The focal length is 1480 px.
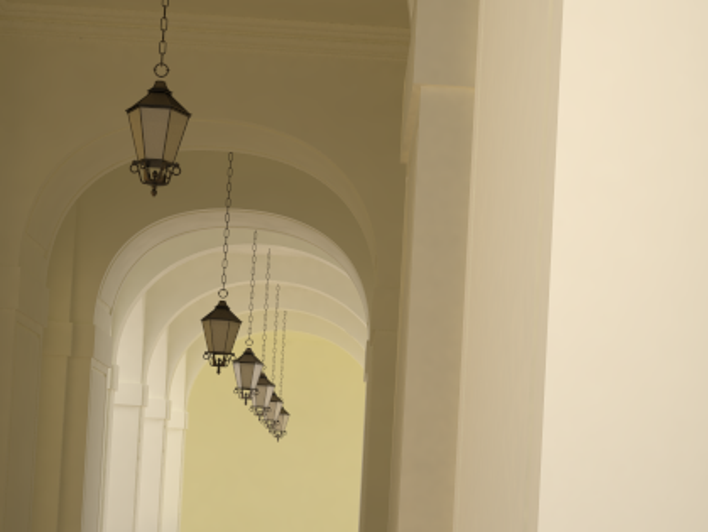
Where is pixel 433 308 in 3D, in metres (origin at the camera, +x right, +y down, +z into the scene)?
(0.34, 0.19, 6.39)

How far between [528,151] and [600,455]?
556 millimetres

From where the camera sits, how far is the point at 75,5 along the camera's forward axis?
50.0 ft

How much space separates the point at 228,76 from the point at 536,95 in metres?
13.4

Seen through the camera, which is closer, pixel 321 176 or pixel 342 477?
pixel 321 176

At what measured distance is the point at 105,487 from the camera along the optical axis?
2428 centimetres

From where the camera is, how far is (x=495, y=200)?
2.67m

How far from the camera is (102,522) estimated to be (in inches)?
951

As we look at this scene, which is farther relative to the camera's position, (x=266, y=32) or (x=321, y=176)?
(x=321, y=176)

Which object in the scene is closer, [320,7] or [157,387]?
[320,7]

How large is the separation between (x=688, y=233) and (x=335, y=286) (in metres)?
26.9

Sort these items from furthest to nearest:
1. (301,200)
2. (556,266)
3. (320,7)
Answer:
1. (301,200)
2. (320,7)
3. (556,266)

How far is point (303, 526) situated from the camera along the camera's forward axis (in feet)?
134

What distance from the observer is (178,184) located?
19.8 m

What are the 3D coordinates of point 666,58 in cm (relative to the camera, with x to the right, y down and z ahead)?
(40, -26, 191)

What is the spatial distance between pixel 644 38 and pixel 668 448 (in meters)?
0.52

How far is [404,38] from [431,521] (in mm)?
9638

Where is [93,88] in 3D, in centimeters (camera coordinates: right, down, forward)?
(-260, -175, 1532)

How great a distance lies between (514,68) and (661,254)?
0.70 metres

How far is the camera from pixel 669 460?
182cm

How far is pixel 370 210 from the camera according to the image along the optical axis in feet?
49.7

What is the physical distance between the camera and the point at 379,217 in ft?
49.6

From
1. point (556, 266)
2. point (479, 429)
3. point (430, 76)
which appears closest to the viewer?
point (556, 266)
